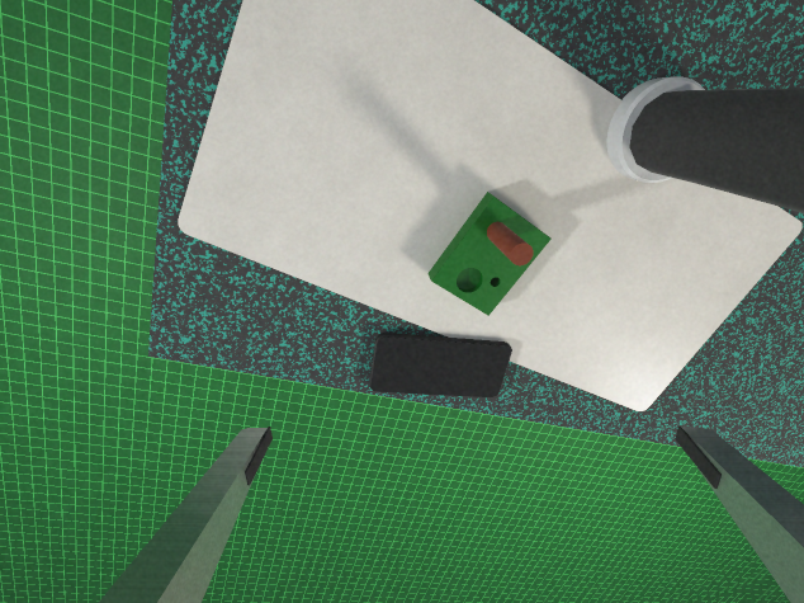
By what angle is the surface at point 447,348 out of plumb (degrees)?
89
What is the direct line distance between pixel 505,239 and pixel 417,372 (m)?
0.19
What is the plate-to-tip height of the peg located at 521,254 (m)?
0.07
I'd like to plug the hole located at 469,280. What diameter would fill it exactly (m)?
0.03
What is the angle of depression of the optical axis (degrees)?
63
